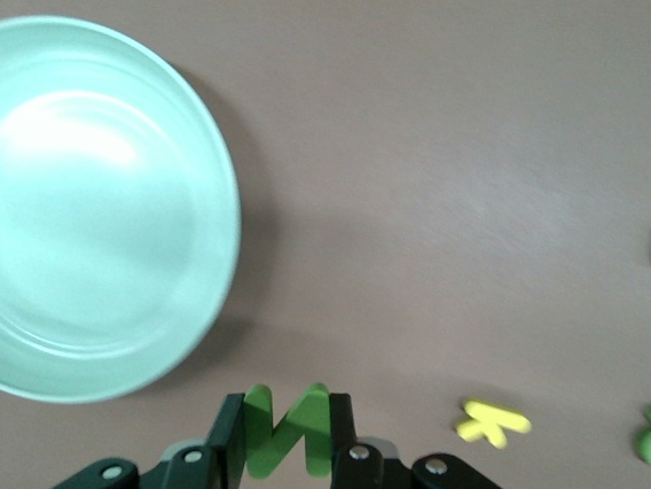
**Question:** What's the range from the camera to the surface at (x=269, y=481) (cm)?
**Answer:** Close to 25.7 cm.

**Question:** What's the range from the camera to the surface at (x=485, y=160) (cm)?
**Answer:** Looks like 23.7 cm.

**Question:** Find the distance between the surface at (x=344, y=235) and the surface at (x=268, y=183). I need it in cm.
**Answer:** Roughly 5.1 cm in a straight line.

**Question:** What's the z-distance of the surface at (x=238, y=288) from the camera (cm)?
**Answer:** Its depth is about 24.9 cm.

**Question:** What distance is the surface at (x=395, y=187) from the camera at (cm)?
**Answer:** Close to 24.1 cm.

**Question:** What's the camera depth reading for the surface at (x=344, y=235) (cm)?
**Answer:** 24.4 cm from the camera.

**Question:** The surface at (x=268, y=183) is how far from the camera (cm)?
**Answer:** About 24.4 cm from the camera.

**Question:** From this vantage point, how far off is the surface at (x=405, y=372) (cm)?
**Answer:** About 24.8 cm from the camera.

